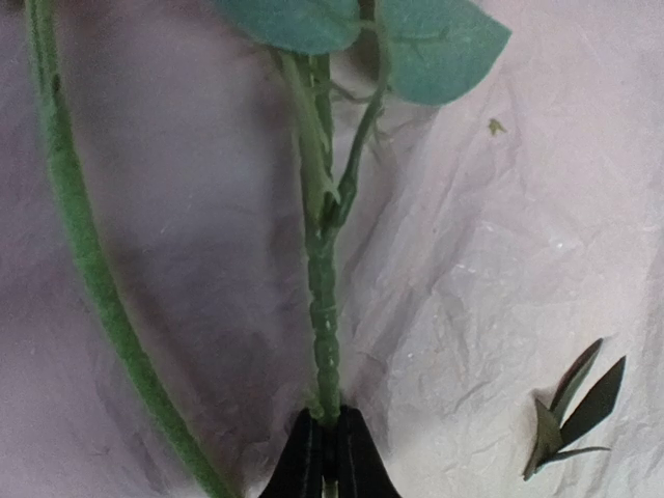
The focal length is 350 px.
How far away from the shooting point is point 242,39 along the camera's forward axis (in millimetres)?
78

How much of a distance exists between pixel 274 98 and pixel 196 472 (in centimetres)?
10.8

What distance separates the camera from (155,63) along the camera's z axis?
0.249 ft

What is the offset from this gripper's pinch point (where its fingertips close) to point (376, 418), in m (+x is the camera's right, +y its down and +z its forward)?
(0.013, -0.002, -0.002)

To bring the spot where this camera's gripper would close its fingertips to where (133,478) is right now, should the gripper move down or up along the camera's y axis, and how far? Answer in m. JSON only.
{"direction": "down", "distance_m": 0.023}

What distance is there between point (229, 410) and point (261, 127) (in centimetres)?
7.5

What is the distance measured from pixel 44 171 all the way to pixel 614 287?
0.181m

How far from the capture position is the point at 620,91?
88 mm

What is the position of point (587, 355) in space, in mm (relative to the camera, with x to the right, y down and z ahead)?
(89, 38, 96)

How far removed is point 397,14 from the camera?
2.66 inches

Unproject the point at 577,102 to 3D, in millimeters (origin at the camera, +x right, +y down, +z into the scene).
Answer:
(80, -46, 88)

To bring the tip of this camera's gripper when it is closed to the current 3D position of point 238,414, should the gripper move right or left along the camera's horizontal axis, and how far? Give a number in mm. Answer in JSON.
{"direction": "left", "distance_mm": 25}

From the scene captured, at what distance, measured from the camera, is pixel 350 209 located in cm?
8.5

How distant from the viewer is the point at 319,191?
0.083 m

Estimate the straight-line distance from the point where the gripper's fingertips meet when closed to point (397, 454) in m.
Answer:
0.025

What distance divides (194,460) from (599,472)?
15.8 centimetres

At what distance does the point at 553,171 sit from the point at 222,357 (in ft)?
0.351

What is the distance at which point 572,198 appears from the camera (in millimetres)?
90

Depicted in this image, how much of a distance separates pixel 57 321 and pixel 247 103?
8.0 cm

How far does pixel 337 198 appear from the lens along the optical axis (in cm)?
8.4

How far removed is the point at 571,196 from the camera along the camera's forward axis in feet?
0.296

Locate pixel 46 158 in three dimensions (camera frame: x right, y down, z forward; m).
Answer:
(-0.077, -0.023, 0.073)
